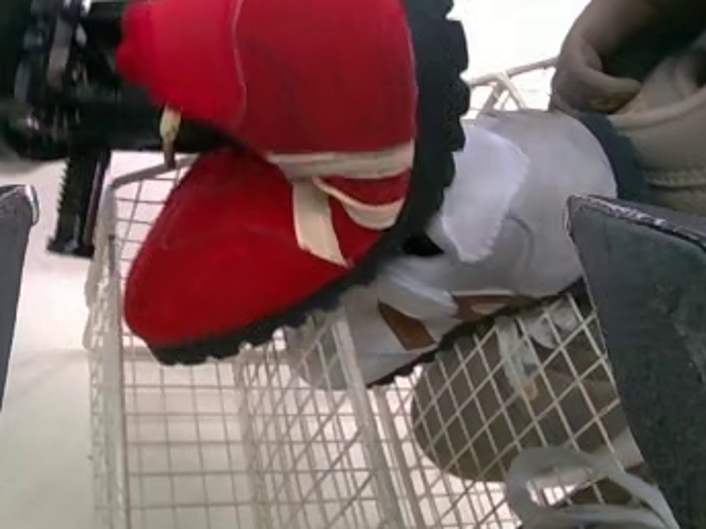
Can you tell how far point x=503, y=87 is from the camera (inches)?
10.3

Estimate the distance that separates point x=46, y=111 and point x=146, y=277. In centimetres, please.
5.3

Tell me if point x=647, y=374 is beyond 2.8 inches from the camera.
yes

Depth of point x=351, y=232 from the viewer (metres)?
0.194

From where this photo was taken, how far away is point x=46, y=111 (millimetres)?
205

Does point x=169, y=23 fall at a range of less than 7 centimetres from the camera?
no

